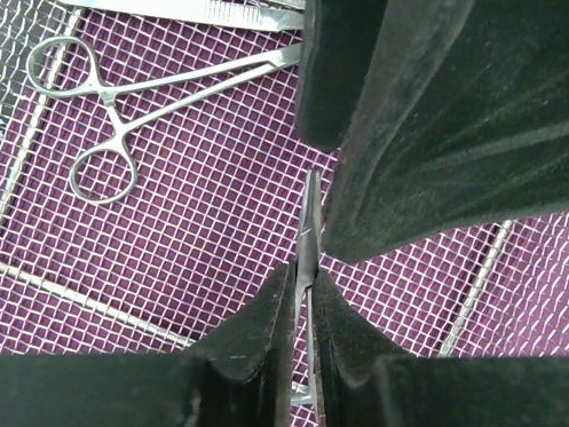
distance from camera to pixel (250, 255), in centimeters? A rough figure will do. 20 cm.
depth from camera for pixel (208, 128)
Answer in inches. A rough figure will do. 8 in.
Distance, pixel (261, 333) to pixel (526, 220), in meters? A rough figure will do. 0.16 m.
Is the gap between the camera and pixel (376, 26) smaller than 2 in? No.
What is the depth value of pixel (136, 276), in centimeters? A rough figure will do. 20 cm.
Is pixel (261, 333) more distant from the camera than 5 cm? Yes.
